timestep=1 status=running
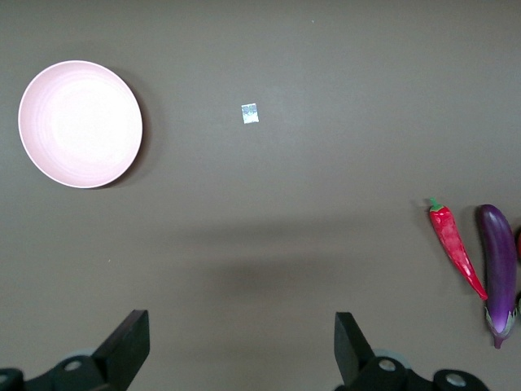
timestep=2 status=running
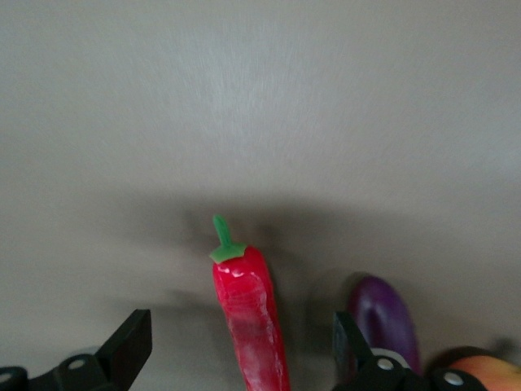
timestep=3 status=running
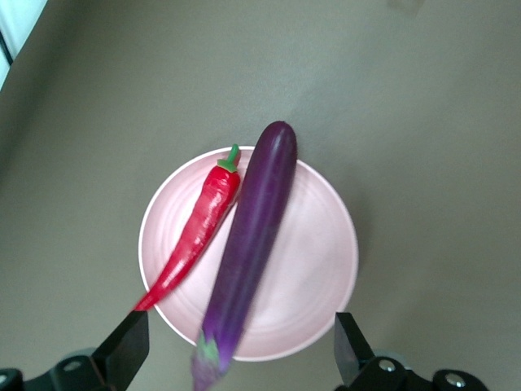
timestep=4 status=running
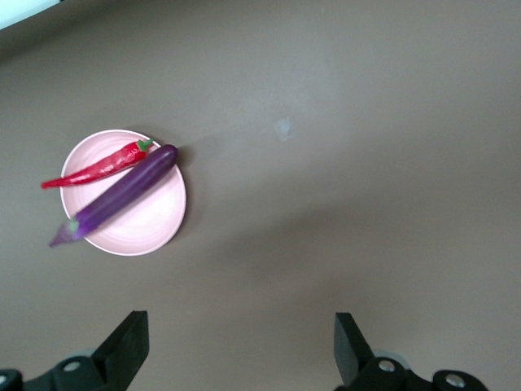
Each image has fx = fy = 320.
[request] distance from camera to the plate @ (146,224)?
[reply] approximately 51.6 cm
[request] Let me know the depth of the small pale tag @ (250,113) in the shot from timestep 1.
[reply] approximately 51.5 cm
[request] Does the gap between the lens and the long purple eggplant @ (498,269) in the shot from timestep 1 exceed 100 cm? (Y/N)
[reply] N
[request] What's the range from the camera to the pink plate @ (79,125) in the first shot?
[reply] approximately 51.8 cm
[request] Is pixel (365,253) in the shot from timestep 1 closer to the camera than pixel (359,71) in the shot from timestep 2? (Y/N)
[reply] N
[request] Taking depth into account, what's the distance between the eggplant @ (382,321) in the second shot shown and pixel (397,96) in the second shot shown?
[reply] approximately 12.8 cm
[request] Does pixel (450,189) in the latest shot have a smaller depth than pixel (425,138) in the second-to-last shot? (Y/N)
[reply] N
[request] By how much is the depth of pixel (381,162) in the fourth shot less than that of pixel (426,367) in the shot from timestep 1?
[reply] 8.0 cm
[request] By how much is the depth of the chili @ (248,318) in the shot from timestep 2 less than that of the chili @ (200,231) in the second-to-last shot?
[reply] 10.9 cm
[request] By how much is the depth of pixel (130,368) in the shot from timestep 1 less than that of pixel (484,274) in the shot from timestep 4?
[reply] 37.8 cm
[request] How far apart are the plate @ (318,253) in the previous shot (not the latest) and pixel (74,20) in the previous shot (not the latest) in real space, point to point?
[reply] approximately 32.2 cm
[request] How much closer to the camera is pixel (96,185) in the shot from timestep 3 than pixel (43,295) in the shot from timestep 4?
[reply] 24.3 cm
